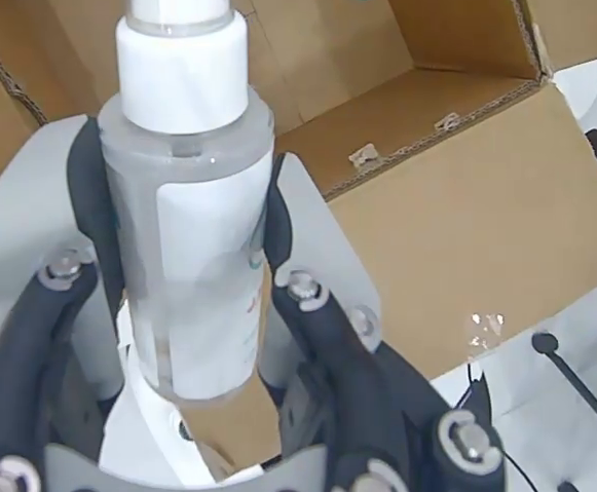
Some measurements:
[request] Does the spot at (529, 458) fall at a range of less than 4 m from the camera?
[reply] yes
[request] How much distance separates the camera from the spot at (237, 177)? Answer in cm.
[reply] 10.2 cm, roughly.
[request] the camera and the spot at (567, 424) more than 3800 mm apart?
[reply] no
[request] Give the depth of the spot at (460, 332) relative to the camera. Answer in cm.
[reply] The spot at (460, 332) sits about 33.0 cm away.
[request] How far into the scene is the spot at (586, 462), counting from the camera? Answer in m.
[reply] It's roughly 1.768 m from the lens.
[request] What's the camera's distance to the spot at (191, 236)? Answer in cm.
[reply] Maybe 10.8 cm.
